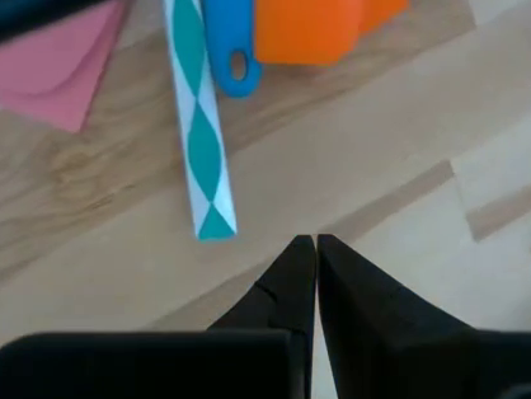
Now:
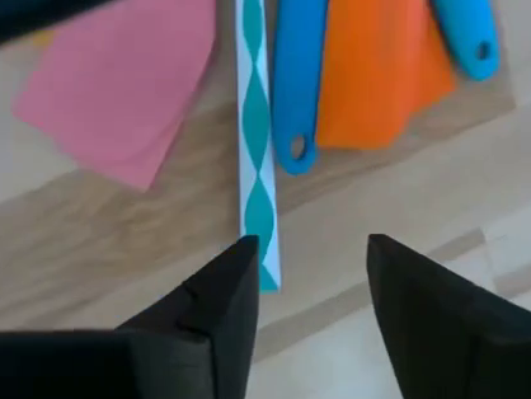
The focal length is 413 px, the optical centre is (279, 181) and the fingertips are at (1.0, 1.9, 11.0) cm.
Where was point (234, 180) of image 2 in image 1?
[173, 115]
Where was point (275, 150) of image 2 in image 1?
[213, 73]
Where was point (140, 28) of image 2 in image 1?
out of view
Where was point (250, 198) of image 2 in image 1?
[192, 131]
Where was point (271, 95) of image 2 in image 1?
[203, 13]
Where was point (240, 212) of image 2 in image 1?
[184, 149]
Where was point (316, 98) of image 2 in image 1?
[252, 8]
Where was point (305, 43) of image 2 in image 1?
out of view
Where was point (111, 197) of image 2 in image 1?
[39, 141]
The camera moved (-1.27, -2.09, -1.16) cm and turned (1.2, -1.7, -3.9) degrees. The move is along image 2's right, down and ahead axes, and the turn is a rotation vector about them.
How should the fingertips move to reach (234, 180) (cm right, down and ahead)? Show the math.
Match in image 1: (173, 115)
Lens distortion: small
With the camera's turn undone = (173, 115) rotated by (-1.2, 1.7, 3.9) degrees = (191, 118)
Disparity in y = 118 − 180 = -62 px
Pixels from centre = 118 − 181 = -63 px
Depth = (focal length × move down − pixels from centre × move ahead) ÷ disparity = (413 × (-2.09) − (-63) × (-1.16)) ÷ (-62) = (-863.17 − 73.08) ÷ (-62) = -936.25 ÷ (-62) = 15.1 cm
Right of the camera = (x − centre x) × depth ÷ focal length = (234 − 279) × 15.1 ÷ 413 = -1.6 cm
Down from the camera = (y − centre y) × depth ÷ focal length = (180 − 181) × 15.1 ÷ 413 = 0.0 cm
From the fingertips = (right, down, depth) − fingertips = (-1.6, 0.0, 15.1) − (1.0, 1.9, 11.0) = (-2.6, -1.9, 4.1) cm
Is that point where the fingertips would close? no
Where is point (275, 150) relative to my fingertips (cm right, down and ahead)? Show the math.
Match in image 1: (213, 73)
Lens distortion: small
With the camera's turn undone = (213, 73) rotated by (-1.2, 1.7, 3.9) degrees = (233, 79)
Disparity in y = 79 − 150 = -71 px
Pixels from centre = 79 − 181 = -102 px
Depth = (focal length × move down − pixels from centre × move ahead) ÷ disparity = (413 × (-2.09) − (-102) × (-1.16)) ÷ (-71) = (-863.17 − 118.32) ÷ (-71) = -981.49 ÷ (-71) = 13.8 cm
Right of the camera = (x − centre x) × depth ÷ focal length = (275 − 279) × 13.8 ÷ 413 = -0.1 cm
Down from the camera = (y − centre y) × depth ÷ focal length = (150 − 181) × 13.8 ÷ 413 = -1.0 cm
From the fingertips = (right, down, depth) − fingertips = (-0.1, -1.0, 13.8) − (1.0, 1.9, 11.0) = (-1.1, -2.9, 2.8) cm
Is that point where the fingertips would close? no
